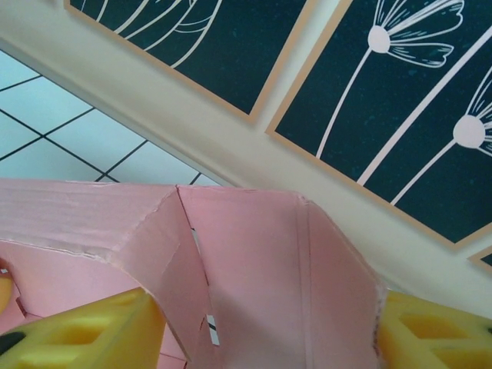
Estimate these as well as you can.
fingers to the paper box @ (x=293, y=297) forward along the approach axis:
35 millimeters
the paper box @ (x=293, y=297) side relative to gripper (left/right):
right
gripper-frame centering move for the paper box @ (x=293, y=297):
20 millimeters right, 36 millimeters down
